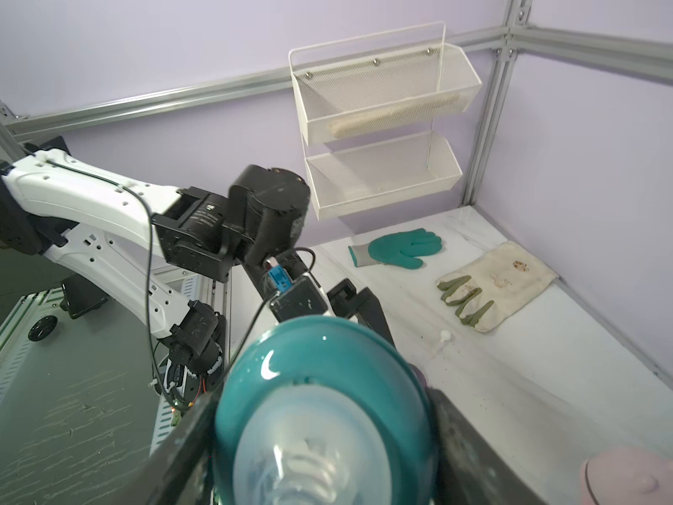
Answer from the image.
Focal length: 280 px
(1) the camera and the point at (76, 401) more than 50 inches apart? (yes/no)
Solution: no
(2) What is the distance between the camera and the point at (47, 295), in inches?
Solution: 28.9 inches
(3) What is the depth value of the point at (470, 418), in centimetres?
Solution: 47.2 centimetres
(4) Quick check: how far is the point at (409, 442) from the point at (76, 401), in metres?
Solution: 0.729 metres
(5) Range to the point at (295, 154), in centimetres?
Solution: 66.0 centimetres
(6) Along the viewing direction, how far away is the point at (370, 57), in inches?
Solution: 22.2 inches
